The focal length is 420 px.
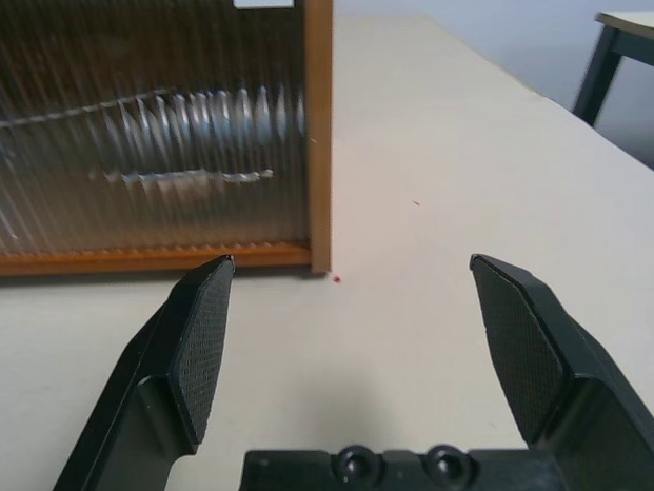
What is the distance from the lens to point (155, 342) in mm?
72

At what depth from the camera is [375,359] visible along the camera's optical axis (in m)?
0.172

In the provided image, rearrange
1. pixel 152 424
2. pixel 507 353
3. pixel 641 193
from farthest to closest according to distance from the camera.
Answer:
pixel 641 193 → pixel 507 353 → pixel 152 424

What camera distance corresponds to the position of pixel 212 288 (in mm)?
90

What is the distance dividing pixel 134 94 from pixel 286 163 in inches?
2.58

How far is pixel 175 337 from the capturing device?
73 mm

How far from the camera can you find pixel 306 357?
6.70 inches

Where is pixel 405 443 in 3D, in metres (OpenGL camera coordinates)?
(0.028, -0.069, -0.145)

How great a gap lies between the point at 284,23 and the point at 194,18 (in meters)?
0.032

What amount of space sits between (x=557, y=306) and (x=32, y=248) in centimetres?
22.1

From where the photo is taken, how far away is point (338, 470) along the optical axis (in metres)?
0.062

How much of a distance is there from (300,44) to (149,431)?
136 mm

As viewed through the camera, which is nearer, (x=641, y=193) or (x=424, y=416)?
(x=424, y=416)

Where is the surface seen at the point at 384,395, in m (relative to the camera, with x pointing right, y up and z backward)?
(0.022, -0.057, -0.160)

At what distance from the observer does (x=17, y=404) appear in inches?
6.06

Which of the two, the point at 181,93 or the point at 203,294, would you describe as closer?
the point at 203,294

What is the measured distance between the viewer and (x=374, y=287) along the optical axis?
20.7 cm

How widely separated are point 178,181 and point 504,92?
382 mm

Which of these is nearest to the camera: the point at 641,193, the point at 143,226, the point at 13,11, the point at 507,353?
the point at 507,353

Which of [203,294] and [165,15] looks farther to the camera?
[165,15]

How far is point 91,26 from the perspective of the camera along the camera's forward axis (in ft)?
0.470

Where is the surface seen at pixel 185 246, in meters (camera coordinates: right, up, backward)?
(-0.069, 0.000, -0.203)
